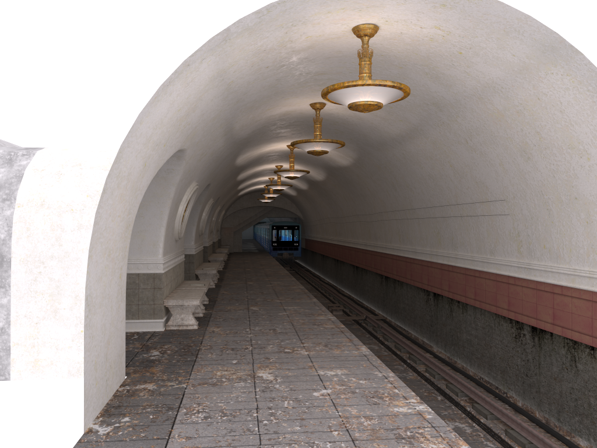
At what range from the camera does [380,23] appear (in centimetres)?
574

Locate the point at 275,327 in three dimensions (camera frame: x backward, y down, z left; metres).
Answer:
(-8.99, 1.80, 0.40)

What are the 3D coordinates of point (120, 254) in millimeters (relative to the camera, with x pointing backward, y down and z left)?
(-5618, 333, 1929)

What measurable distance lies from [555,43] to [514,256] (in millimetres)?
3924

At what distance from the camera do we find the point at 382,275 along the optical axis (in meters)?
16.1

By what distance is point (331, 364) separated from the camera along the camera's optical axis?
6593 millimetres

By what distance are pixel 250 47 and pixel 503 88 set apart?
3118mm

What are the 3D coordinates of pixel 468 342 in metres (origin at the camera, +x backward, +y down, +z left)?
(-10.00, 2.29, -3.29)

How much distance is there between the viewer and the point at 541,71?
5532mm

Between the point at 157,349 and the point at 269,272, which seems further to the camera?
the point at 269,272

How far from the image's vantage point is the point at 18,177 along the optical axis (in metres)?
6.21

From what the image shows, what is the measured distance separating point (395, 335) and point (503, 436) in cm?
537

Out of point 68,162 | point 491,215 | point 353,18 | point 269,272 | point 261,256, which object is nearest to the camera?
point 353,18

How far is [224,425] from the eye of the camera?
180 inches

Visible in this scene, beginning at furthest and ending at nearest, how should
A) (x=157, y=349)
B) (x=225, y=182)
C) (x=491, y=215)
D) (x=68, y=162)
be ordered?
(x=225, y=182)
(x=491, y=215)
(x=157, y=349)
(x=68, y=162)

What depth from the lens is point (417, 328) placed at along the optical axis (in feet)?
42.2

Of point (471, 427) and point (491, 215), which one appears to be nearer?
point (471, 427)

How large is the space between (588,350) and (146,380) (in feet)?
17.9

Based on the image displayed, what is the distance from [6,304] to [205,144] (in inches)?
153

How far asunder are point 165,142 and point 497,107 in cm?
423

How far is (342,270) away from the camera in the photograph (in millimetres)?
22392

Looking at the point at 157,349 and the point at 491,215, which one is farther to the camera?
the point at 491,215

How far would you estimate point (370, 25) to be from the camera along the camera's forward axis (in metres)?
5.74
